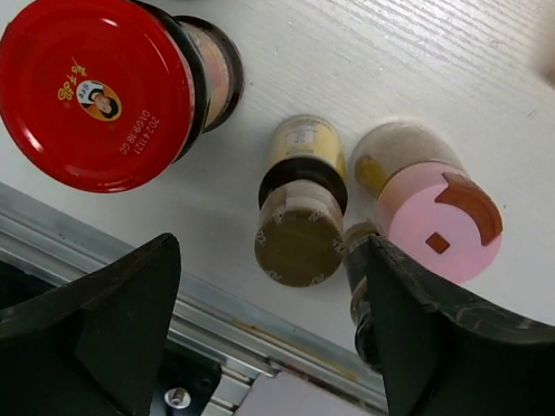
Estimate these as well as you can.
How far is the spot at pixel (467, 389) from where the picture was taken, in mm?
Along the camera's viewing axis, the spot at pixel (467, 389) is 63 millimeters out.
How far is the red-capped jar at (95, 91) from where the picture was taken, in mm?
Along the camera's viewing axis, the red-capped jar at (95, 91) is 142 millimeters out.
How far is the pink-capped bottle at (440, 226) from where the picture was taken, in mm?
Along the camera's viewing axis, the pink-capped bottle at (440, 226) is 176 millimeters out.
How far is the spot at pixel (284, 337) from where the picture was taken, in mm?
Along the camera's viewing axis, the spot at pixel (284, 337) is 333 millimeters out.
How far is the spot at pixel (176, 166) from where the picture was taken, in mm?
Along the camera's viewing axis, the spot at pixel (176, 166) is 288 millimeters out.
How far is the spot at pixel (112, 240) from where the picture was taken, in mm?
Along the camera's viewing axis, the spot at pixel (112, 240) is 313 millimeters out.
